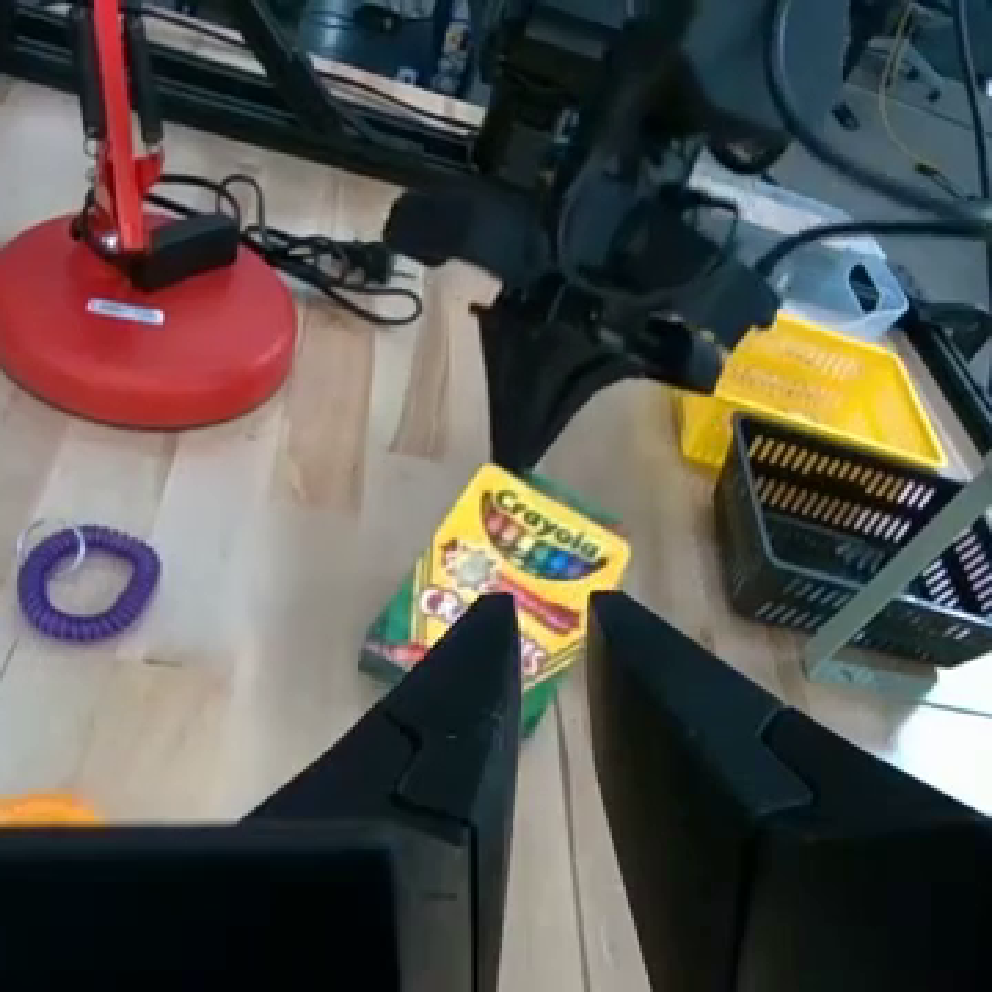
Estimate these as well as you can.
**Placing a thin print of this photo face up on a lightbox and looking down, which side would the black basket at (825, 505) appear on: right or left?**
right

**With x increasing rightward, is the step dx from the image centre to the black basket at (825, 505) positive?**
yes

